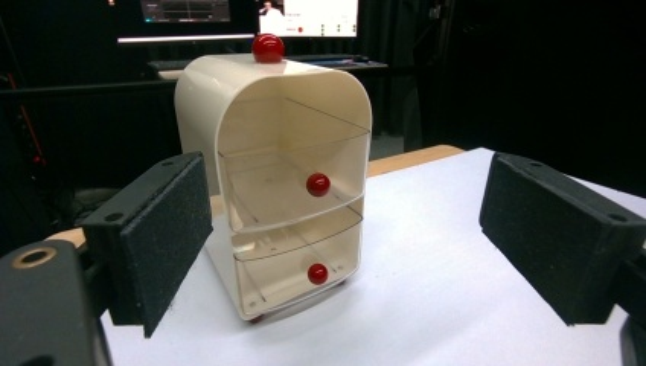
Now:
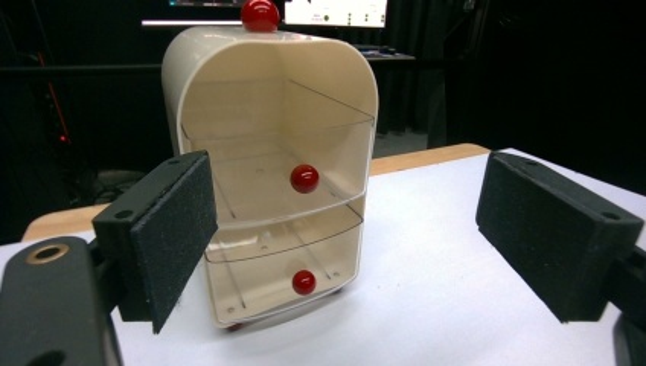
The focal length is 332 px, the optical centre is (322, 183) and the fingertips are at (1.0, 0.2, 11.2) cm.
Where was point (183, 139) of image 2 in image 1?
[216, 159]
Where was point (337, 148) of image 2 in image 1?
[335, 157]
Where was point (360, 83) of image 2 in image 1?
[357, 102]
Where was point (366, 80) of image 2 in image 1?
[362, 100]
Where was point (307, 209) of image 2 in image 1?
[315, 211]
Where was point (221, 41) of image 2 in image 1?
[244, 76]
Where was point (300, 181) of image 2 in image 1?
[316, 187]
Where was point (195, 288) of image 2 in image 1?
[214, 288]
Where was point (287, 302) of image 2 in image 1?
[301, 294]
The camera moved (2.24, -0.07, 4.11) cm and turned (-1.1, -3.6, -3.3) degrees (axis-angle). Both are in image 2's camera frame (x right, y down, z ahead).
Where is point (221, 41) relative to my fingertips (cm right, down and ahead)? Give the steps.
Same point in image 1: (244, 76)
Lens distortion: small
With the camera's turn undone = (244, 76) rotated by (1.1, 3.6, 3.3) degrees = (272, 67)
Shift in x = 272 − 221 = 51 px
Pixels from centre = 272 − 322 = -50 px
Depth = (focal length × move right − pixels from centre × move ahead) / shift = (332 × 2.24 − (-50) × 4.11) / 51 = (743.68 − (-205.5)) / 51 = 949.18 / 51 = 18.6 cm
Right of the camera = (x − centre x) × depth / focal length = (221 − 322) × 18.6 / 332 = -5.7 cm
Down from the camera = (y − centre y) × depth / focal length = (41 − 183) × 18.6 / 332 = -8.0 cm
Offset = (right, down, depth) − fingertips = (-5.7, -8.0, 18.6) − (1.0, 0.2, 11.2) = (-6.7, -8.2, 7.4) cm
Between the fingers? no
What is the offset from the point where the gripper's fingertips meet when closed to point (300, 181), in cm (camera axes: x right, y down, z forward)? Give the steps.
Same point in image 1: (316, 187)
Lens distortion: small
With the camera's turn undone = (316, 187) rotated by (1.1, 3.6, 3.3) degrees = (337, 181)
Shift in x = 337 − 300 = 37 px
Pixels from centre = 337 − 322 = 15 px
Depth = (focal length × move right − pixels from centre × move ahead) / shift = (332 × 2.24 − 15 × 4.11) / 37 = (743.68 − 61.65) / 37 = 682.03 / 37 = 18.4 cm
Right of the camera = (x − centre x) × depth / focal length = (300 − 322) × 18.4 / 332 = -1.2 cm
Down from the camera = (y − centre y) × depth / focal length = (181 − 183) × 18.4 / 332 = -0.1 cm
Offset = (right, down, depth) − fingertips = (-1.2, -0.1, 18.4) − (1.0, 0.2, 11.2) = (-2.2, -0.3, 7.2) cm
Between the fingers? no
